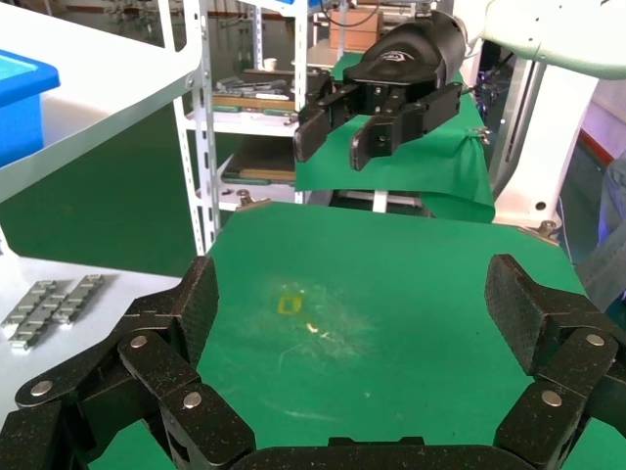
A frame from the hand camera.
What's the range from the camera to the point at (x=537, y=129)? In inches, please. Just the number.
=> 57.4
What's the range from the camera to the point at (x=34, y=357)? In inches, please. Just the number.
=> 22.4
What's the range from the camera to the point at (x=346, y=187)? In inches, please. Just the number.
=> 49.2
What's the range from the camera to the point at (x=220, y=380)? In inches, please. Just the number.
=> 18.2
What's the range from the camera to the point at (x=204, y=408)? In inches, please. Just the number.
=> 3.4
